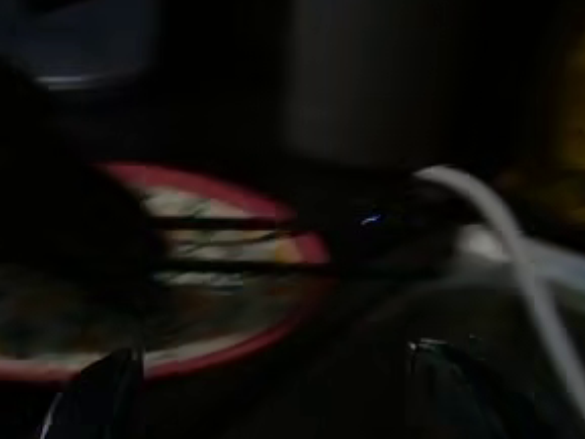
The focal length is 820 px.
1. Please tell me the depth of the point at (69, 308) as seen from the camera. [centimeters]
Roughly 30.9 cm.
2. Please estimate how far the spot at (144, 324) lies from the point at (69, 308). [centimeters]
Roughly 3.1 cm.
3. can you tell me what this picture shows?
it's a dark, blurry view of a patterned round item with a red rim on the left, a curved white strip on the right, and dark gripper tips at the bottom.
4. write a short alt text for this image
a dim, blurry close-up of a cluttered surface seen from a gripper's camera.
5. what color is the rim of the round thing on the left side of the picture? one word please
red
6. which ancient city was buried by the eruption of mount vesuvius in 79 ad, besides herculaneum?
pompeii
